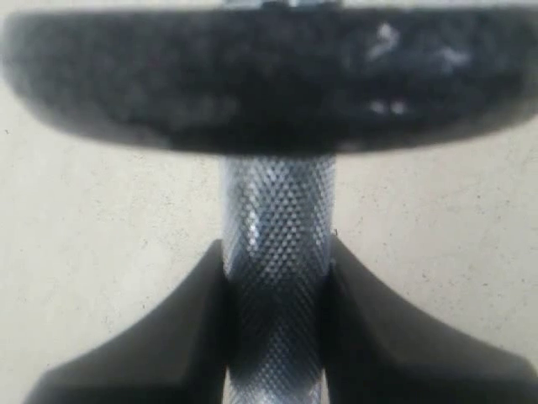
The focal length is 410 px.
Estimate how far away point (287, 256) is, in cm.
9.2
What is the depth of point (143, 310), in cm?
24.7
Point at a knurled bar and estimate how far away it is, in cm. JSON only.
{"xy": [277, 236], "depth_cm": 9.0}
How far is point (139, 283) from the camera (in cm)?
25.2
